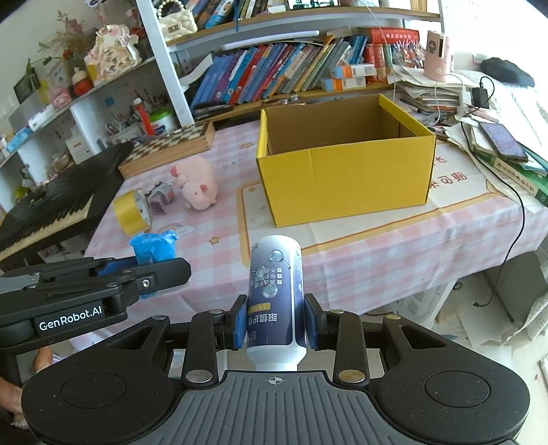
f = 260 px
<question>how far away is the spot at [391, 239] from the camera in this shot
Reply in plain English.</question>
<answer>About 328 mm.</answer>
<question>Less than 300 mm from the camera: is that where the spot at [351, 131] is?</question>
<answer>No.</answer>
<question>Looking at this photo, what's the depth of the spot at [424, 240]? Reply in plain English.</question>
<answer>It's about 325 mm away.</answer>
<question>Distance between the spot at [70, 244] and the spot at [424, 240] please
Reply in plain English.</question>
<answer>~1432 mm</answer>
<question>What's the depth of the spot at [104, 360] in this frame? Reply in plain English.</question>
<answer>The spot at [104, 360] sits about 52 mm away.</answer>
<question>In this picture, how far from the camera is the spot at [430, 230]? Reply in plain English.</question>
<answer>The camera is 323 mm from the spot at [430, 230].</answer>
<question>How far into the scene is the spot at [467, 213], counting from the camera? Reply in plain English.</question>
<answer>The spot at [467, 213] sits about 328 mm away.</answer>
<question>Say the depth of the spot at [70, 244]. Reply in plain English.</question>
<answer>About 1025 mm from the camera.</answer>
